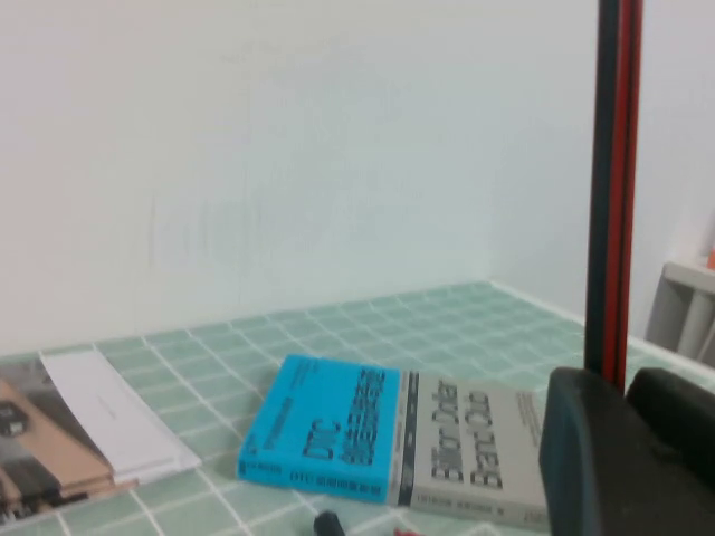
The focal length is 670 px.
**Question:** the pen at (x=615, y=190) or point (x=359, y=518) nearer to camera
Use a full sentence.
**Answer:** Of the two, the pen at (x=615, y=190) and point (x=359, y=518), the one nearest the camera is the pen at (x=615, y=190).

**Question:** Estimate the distance from the camera to point (x=385, y=289). (in cm) Use a full sentence.
**Answer:** The scene depth at point (x=385, y=289) is 85.2 cm.

**Question:** Ranking point (x=336, y=75) and point (x=535, y=231) by distance from the camera, which comes out farther? Use a full sentence.
**Answer:** Of point (x=336, y=75) and point (x=535, y=231), the one sitting further away is point (x=535, y=231).

**Question:** So how far away from us is point (x=661, y=76) in this picture? (in cm) Use a full sentence.
**Answer:** The z-distance from the camera to point (x=661, y=76) is 97.5 cm.

